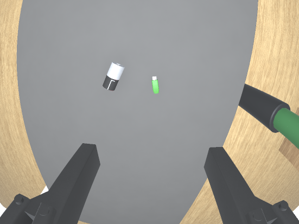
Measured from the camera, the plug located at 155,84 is 28 centimeters away.
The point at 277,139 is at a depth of 106 centimeters.
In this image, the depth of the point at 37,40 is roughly 25 centimeters.
